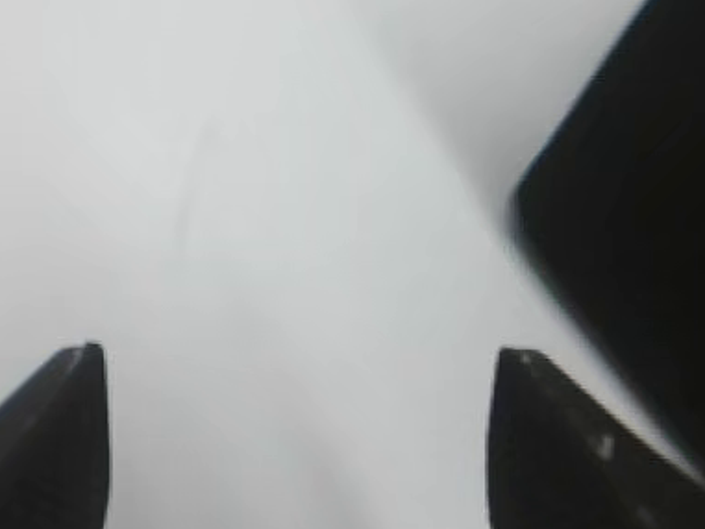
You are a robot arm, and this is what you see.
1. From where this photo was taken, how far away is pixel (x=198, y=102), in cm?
33.8 centimeters.
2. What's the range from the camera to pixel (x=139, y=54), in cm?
34.9 centimeters.
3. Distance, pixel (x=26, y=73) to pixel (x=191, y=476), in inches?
6.8 inches.
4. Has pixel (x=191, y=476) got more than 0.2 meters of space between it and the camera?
Yes.
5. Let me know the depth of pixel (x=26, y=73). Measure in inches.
13.5 inches.
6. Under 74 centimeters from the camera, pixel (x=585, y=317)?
Yes.
